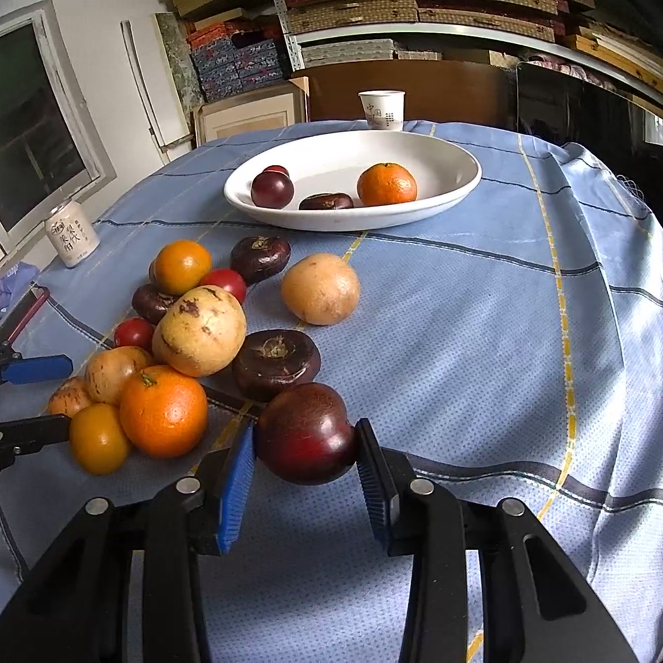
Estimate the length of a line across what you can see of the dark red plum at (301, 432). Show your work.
Physical span ≈ 3.8 cm
Edge pixels: (285, 390), (322, 484)
Span in the image = √((322 - 285)² + (484 - 390)²) = 101 px
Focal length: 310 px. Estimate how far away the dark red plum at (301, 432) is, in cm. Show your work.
Distance = focal length · physical span / span in the image = 310 · 3.8 / 101 = 11.7 cm
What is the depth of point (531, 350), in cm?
14.4
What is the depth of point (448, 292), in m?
0.183
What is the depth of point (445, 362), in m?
0.153
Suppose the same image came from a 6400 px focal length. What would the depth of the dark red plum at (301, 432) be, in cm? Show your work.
Distance = focal length · physical span / span in the image = 6400 · 3.8 / 101 = 240.8 cm
